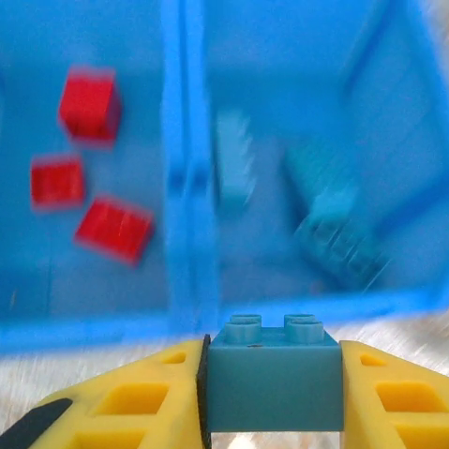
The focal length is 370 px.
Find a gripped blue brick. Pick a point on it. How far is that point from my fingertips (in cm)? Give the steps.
Where the fingertips would meet: at (272, 363), depth ≈ 9.3 cm
Gripped blue brick: at (274, 380), depth ≈ 8.0 cm
Forward = object depth - fingertip depth = 8.0 - 9.3 = -1.3 cm
Right of the fingertips ≈ 0.0 cm
Down from the fingertips ≈ -0.1 cm
Straight-line distance = √(forward² + right² + down²) = √((-1.3)² + 0.0² + (-0.1)²) = 1.3 cm
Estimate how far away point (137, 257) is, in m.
0.246
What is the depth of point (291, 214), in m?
0.286
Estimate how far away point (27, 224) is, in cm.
25.3
